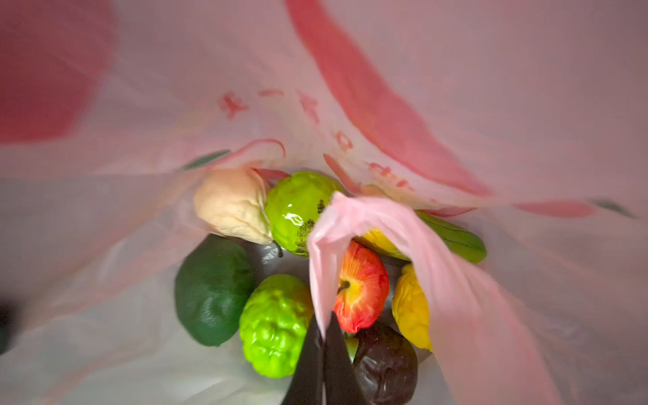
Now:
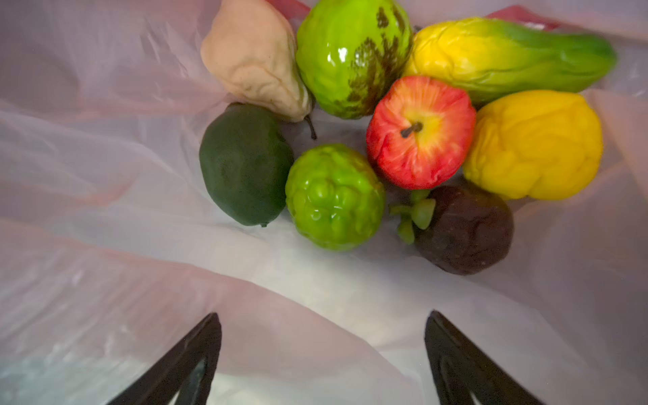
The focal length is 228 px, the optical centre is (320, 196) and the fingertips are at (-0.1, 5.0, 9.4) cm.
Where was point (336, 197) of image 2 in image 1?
[276, 339]
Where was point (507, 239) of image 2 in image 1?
[409, 387]
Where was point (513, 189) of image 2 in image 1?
[417, 343]
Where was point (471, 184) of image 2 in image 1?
[391, 328]
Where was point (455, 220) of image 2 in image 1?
[370, 364]
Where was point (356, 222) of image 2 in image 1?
[291, 359]
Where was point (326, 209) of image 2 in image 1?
[267, 348]
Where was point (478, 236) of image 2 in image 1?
[386, 382]
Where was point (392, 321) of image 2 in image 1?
out of view
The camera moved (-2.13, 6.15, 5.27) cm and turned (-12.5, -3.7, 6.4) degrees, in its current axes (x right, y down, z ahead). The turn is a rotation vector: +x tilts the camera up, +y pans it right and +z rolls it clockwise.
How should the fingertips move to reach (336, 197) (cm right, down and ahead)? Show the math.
In image 1: (276, 339)
Lens distortion: small, but non-square pixels can throw off triangulation
Depth ≈ 13.2 cm
Right of the camera = (x - centre x) × depth / focal length = (336 - 320) × 13.2 / 228 = 0.9 cm
Down from the camera = (y - centre y) × depth / focal length = (197 - 196) × 13.2 / 228 = 0.1 cm
Offset = (right, down, depth) - fingertips = (0.9, 0.1, 13.2) - (-0.1, 5.0, 9.4) = (1.0, -4.9, 3.8) cm
Between the fingers? no
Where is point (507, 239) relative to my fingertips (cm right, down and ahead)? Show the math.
In image 1: (409, 387)
Lens distortion: small
Without the rotation = (409, 387) rotated by (12.5, 3.7, -6.4) degrees = (429, 308)
Shift in x = 429 - 507 = -78 px
Pixels from centre = 429 - 320 = 109 px
Depth = (focal length × move right - pixels from centre × move ahead) / shift = (228 × (-2.13) - 109 × 5.27) / (-78) = (-485.64 - 574.43) / (-78) = -1060.07 / (-78) = 13.6 cm
Right of the camera ≈ 11.2 cm
Down from the camera ≈ 2.4 cm
Offset = (right, down, depth) - fingertips = (11.2, 2.4, 13.6) - (-0.1, 5.0, 9.4) = (11.3, -2.6, 4.2) cm
Between the fingers? no
